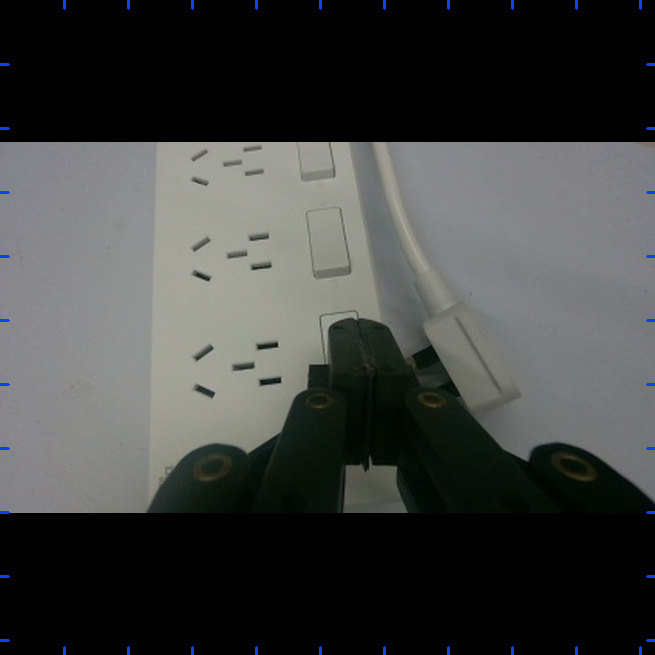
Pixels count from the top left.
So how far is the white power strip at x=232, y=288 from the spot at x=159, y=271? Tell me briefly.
Roughly 3.1 cm.

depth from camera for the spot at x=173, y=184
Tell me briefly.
14.4 cm, roughly.

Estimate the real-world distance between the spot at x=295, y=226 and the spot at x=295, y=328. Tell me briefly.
About 4.2 cm apart.

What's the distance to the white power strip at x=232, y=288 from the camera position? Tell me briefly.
It's 12.7 cm away.

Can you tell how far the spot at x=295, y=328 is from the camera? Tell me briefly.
Estimated at 12.0 cm.

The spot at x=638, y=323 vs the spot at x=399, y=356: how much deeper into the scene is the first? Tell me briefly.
About 5.8 cm.

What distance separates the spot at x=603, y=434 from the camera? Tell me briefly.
12.7 cm or so.

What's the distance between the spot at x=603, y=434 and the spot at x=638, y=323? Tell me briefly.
They're about 5.0 cm apart.

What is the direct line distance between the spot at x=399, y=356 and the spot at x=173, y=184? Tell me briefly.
Around 12.5 cm, point to point.

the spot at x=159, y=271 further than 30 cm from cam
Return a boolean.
False

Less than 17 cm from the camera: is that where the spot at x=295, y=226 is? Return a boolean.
True

